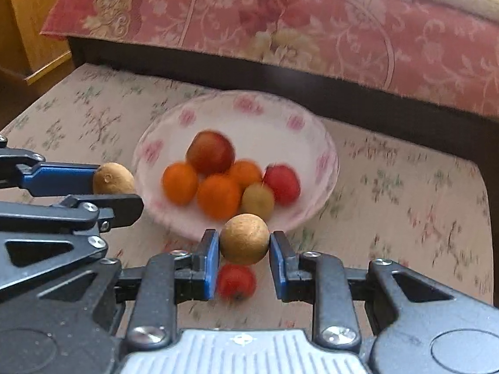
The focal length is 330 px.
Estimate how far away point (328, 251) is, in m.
0.248
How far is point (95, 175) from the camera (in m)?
0.171
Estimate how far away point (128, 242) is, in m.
0.257
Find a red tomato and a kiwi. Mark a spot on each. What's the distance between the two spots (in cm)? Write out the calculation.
Red tomato: pixel (282, 183), depth ≈ 26.0 cm
Kiwi: pixel (258, 201), depth ≈ 24.8 cm
Offset in the image plane ≈ 2.4 cm
Depth offset = 26.0 - 24.8 = 1.2 cm
Total distance = √(offset in the image plane² + depth offset²) = √(2.4² + 1.2²) = 2.7 cm
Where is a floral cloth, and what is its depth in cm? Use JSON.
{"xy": [393, 187], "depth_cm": 28.8}
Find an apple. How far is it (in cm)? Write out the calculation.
Location: (210, 151)
Edge pixels: (194, 138), (226, 170)
Apparent size = √((226 - 194)² + (170 - 138)²) = 45 px
Real size ≈ 3.9 cm
Distance = focal length × real size / apparent size = 330 × 3.9 / 45 = 28.6 cm
